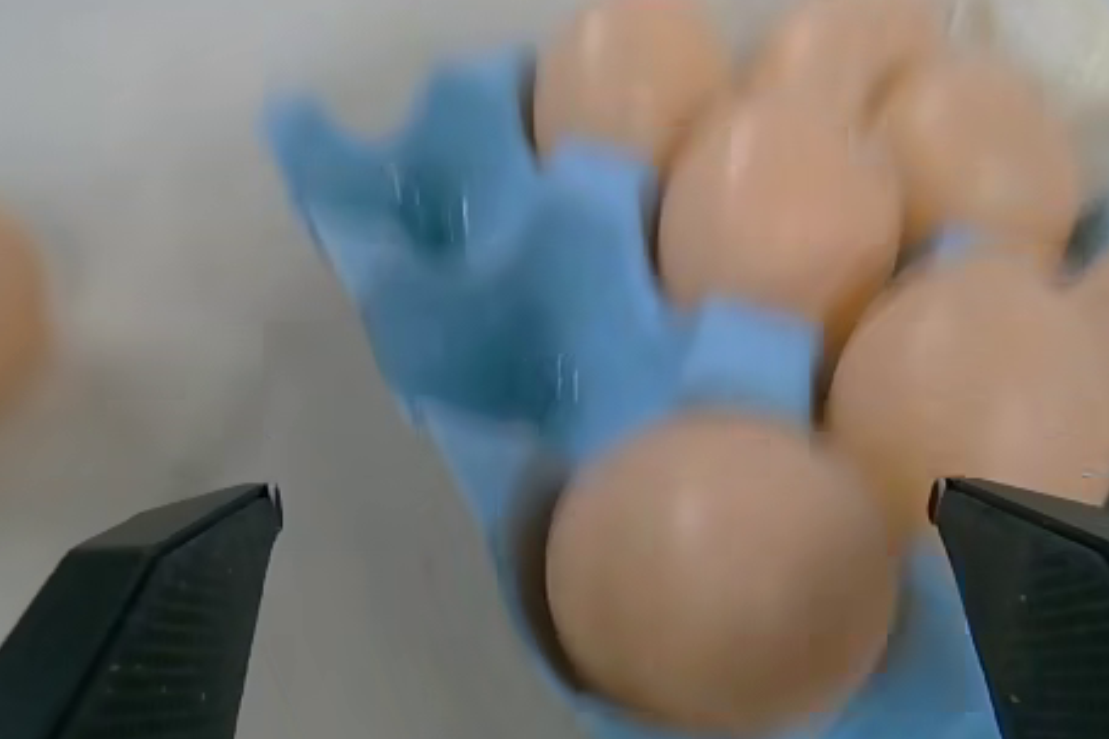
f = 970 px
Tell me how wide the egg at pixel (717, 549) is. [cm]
Around 4.0 centimetres

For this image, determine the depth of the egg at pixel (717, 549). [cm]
Around 10.3 centimetres

